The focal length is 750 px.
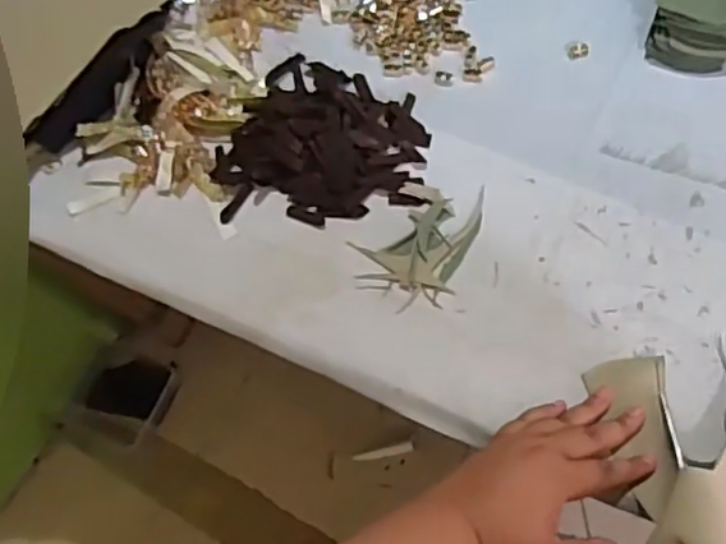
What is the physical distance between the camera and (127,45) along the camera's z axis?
0.666m

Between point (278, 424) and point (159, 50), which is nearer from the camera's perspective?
point (159, 50)

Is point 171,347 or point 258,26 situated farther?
point 171,347

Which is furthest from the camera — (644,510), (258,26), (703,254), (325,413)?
(325,413)

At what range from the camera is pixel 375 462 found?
1.309 m

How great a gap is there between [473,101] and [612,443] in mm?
311

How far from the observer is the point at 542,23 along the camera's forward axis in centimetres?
65.7

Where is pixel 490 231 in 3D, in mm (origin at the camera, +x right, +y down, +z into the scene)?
(104, -32, 600)

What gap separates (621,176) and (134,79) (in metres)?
0.418

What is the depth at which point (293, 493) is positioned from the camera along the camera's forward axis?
1322mm

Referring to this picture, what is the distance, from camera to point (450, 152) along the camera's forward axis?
2.064 feet

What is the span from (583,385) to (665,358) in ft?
0.217

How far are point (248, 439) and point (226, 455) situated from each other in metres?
0.045

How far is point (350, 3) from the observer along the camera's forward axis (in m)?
0.695

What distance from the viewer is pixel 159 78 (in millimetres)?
673

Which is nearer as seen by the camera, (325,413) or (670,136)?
(670,136)

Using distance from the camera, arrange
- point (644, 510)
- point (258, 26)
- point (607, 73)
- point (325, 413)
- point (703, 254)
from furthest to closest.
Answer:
point (325, 413) → point (258, 26) → point (607, 73) → point (703, 254) → point (644, 510)

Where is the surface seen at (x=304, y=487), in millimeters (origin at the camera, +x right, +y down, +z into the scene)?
(-97, 376, 1322)

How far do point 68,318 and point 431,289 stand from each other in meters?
0.961

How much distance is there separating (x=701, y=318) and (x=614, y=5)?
29.6 cm

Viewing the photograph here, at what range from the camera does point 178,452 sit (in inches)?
54.08

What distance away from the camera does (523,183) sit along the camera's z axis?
612 millimetres

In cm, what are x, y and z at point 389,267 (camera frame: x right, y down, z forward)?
(2.2, -0.3, 59.8)
